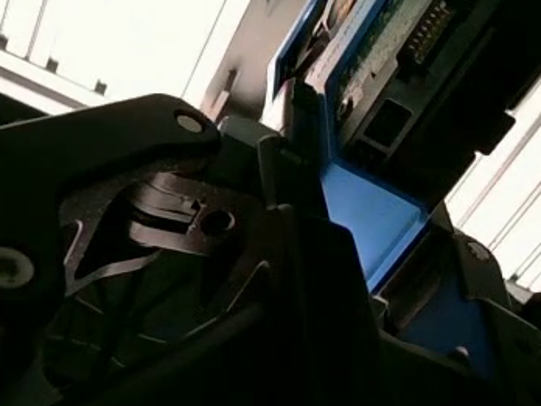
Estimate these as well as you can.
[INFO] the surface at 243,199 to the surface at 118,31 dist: 0.389 m
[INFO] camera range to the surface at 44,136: 0.091 m
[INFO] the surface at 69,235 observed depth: 0.093 m
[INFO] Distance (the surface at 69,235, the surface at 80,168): 0.011 m
